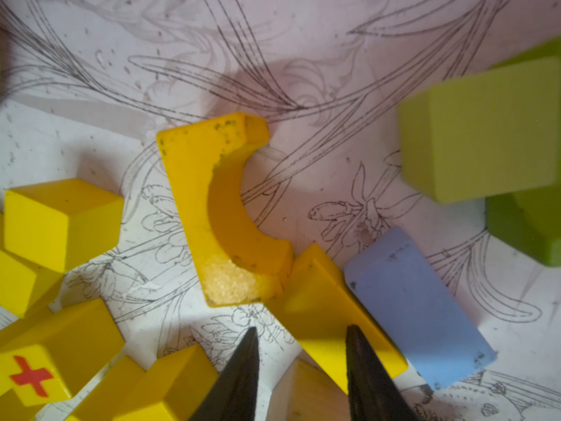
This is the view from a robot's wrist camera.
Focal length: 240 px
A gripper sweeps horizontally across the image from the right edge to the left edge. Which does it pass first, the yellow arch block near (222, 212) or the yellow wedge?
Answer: the yellow wedge
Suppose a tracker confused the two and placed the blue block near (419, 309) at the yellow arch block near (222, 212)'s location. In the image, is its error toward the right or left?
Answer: left
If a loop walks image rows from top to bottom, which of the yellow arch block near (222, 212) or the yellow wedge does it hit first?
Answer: the yellow arch block
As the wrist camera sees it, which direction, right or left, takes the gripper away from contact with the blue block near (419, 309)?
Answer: left
